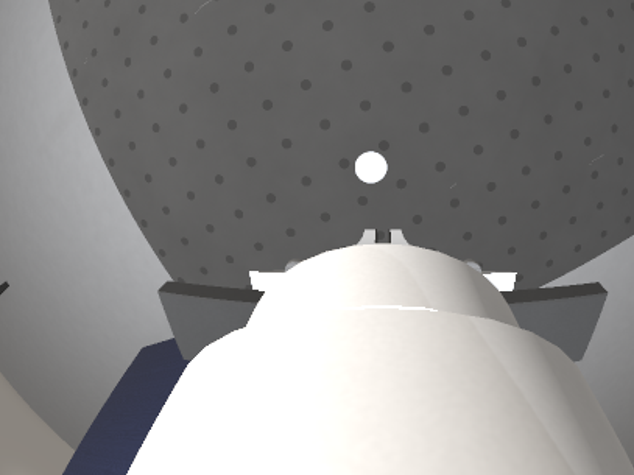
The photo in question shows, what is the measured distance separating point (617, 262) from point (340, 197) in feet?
4.935

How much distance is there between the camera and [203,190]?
0.284 metres

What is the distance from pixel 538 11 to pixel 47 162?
1.803 metres

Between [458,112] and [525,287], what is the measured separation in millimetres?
181

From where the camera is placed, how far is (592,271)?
1108mm

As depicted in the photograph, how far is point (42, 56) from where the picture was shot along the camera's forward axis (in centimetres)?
104.4

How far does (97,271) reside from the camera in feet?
4.763

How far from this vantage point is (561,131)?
0.712 feet

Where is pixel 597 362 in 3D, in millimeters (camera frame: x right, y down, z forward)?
(1454, 750, 1333)

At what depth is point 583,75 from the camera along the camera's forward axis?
0.633 ft

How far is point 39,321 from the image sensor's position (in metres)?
1.787

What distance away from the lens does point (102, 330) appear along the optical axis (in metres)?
1.643

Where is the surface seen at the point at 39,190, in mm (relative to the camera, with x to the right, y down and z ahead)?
(-1397, -165, 1326)

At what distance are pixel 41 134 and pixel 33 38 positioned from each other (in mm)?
445
